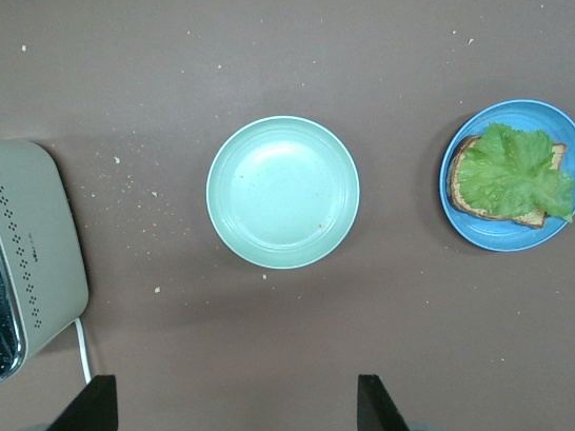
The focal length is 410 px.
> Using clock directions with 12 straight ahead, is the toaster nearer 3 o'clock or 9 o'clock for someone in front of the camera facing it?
3 o'clock
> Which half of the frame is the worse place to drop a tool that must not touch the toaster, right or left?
Left
